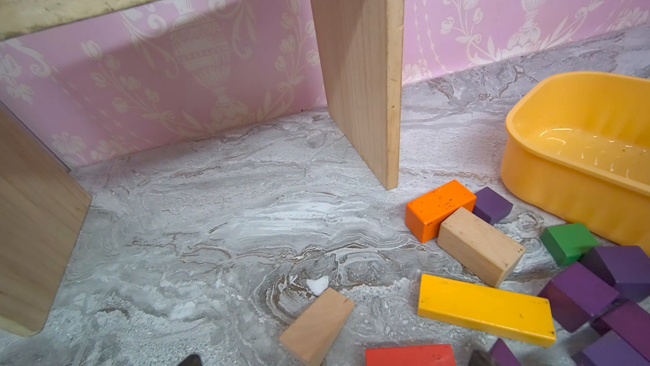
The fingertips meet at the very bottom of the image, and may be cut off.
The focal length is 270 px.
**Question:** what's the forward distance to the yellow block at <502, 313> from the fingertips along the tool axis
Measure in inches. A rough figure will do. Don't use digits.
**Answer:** Three inches.

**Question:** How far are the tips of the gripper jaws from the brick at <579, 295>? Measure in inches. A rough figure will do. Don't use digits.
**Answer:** Seven inches.

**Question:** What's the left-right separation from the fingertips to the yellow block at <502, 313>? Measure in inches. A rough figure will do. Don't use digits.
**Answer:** Five inches to the right.

